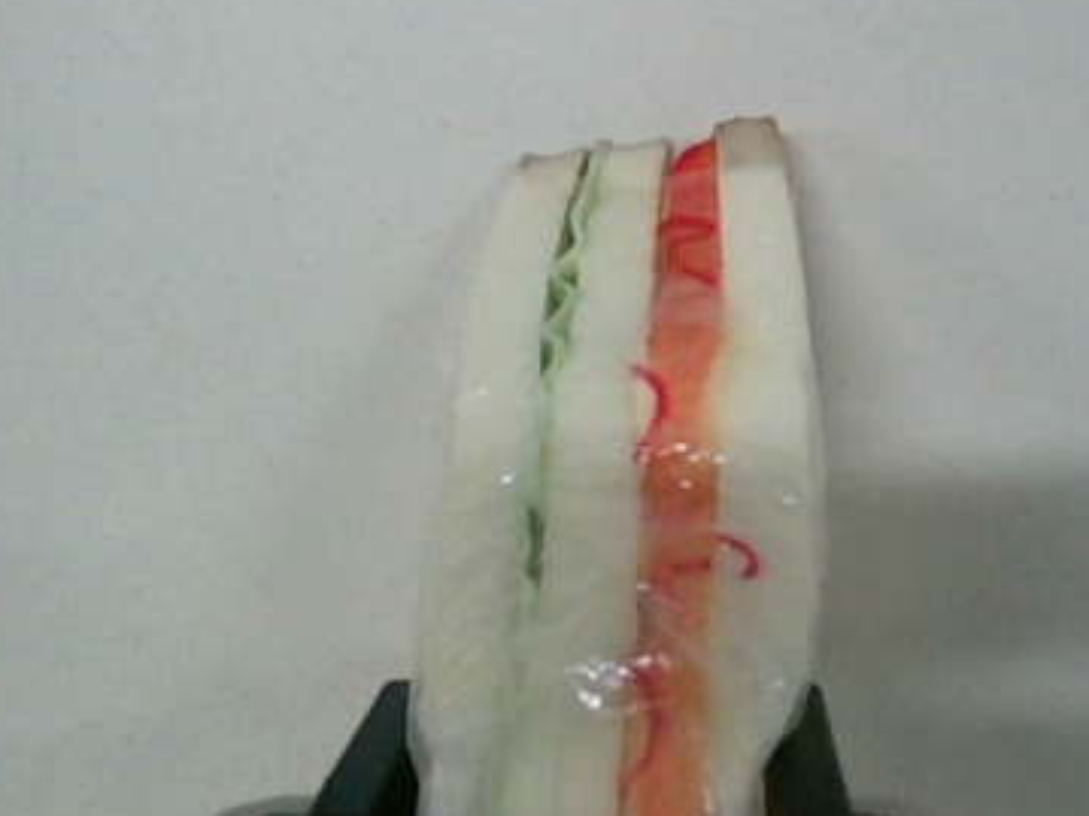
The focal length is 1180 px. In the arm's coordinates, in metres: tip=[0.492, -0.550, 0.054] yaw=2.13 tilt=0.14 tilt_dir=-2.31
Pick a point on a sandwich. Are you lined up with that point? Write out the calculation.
Sandwich: pixel (623, 620)
Going straight down, the gripper lands at: (606, 738)
Offset right in the image: about 0.005 m
Offset up in the image: about 0.024 m
Image right, in the arm's axes = (cos(yaw), sin(yaw)) = (cos(2.13), sin(2.13)) = (-0.531, 0.848)
Image up, in the arm's axes = (-sin(yaw), cos(yaw)) = (-0.848, -0.531)
Move = offset right * image right + offset up * image up = 0.005 * (-0.531, 0.848) + 0.024 * (-0.848, -0.531) = (-0.023, -0.009) m
New position = tip + move = (0.492, -0.550) + (-0.023, -0.009) = (0.469, -0.559) m
Length of the move = sqrt((-0.023)^2 + (-0.009)^2) = 0.025 m
Lined up (within 0.02 m)? 0.025 >= 0.02, so no
